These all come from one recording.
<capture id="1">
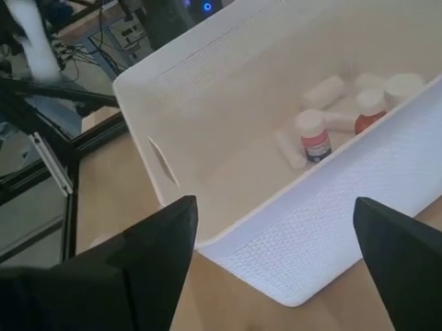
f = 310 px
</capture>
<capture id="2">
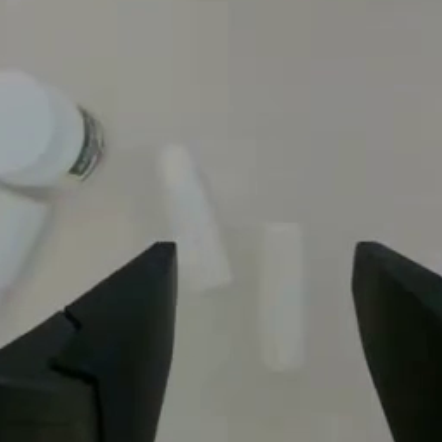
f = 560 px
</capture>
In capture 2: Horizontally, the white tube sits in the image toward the left.
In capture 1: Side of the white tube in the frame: right.
